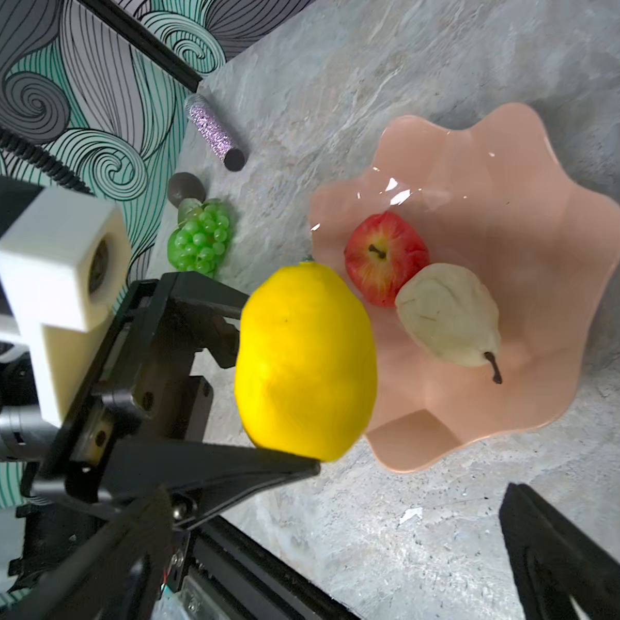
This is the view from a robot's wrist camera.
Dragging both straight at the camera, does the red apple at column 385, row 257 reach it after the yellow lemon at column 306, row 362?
yes
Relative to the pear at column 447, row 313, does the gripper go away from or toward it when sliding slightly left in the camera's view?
away from
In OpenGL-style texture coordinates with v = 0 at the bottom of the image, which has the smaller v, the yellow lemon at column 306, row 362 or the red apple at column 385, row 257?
the yellow lemon
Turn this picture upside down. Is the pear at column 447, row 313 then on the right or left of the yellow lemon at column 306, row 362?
left
